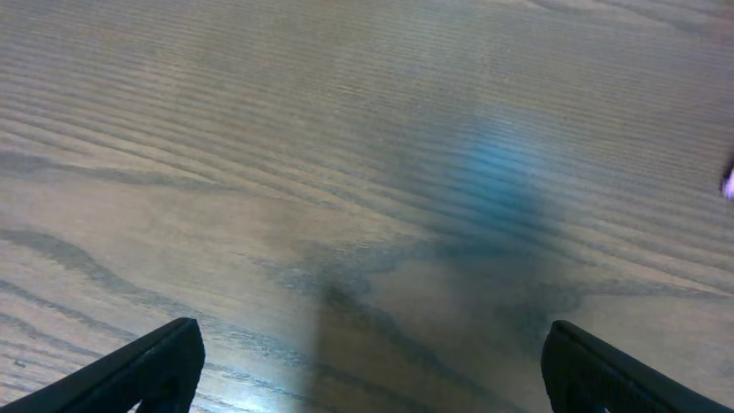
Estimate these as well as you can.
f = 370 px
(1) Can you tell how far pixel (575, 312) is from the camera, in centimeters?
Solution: 17.7 cm
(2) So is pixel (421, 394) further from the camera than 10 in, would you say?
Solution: nope
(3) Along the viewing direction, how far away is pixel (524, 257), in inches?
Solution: 7.4 in
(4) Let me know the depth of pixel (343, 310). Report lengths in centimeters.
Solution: 17.9 cm
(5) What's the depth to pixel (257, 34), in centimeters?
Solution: 24.8 cm
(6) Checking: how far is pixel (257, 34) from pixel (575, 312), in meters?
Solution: 0.251 m
